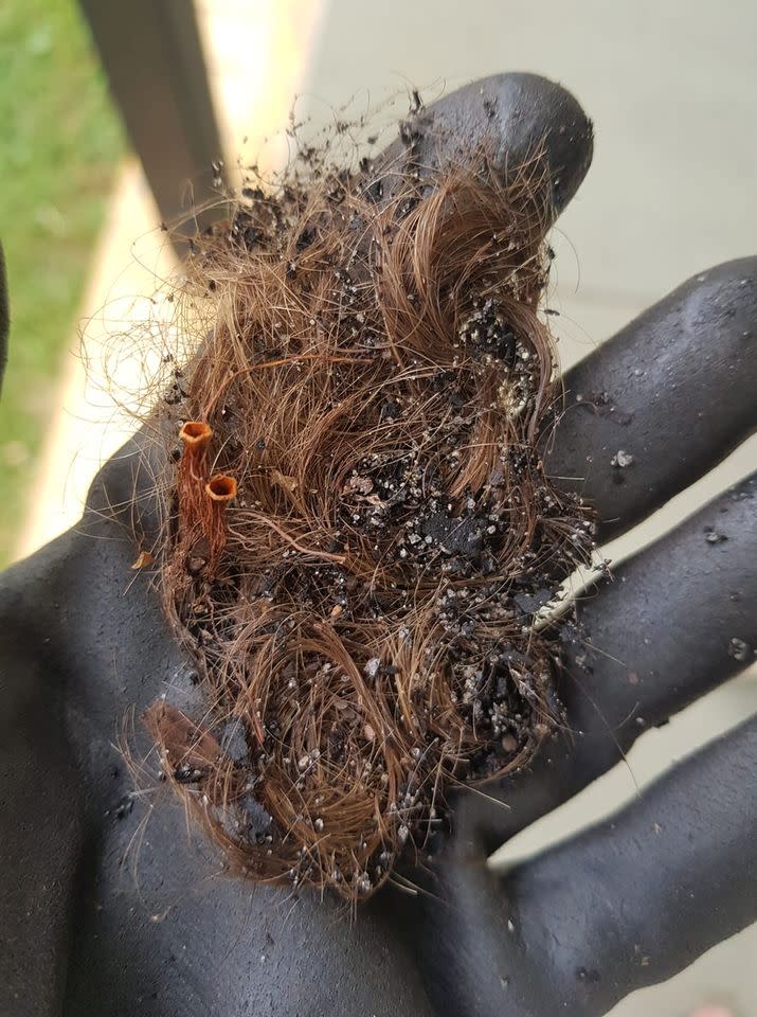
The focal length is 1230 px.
Query: Pixel column 87, row 760 from the clump of brown hair near column 362, row 512, distance?
Result: Around 4.6 centimetres, point to point.
Query: Pixel column 686, row 678 from pixel column 453, row 184, distance?
Result: Around 6.8 centimetres, point to point.
Query: Would the clump of brown hair near column 362, row 512 be more than 30 centimetres from the camera in this shot? (yes/no)
Result: No
Query: Along the viewing direction, how far away is pixel column 634, row 621?
Result: It's 15.6 centimetres away.
Query: Estimate the camera's range to pixel column 453, row 184.
Result: 15.2 centimetres from the camera.
Query: Depth reading at pixel column 686, row 678?
Result: It's about 15.5 centimetres away.
